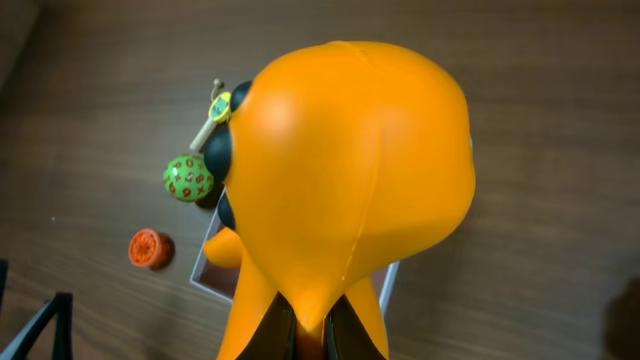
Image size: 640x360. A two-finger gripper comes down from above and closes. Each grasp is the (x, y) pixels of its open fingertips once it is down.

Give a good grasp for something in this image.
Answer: [[148, 274], [160, 225]]

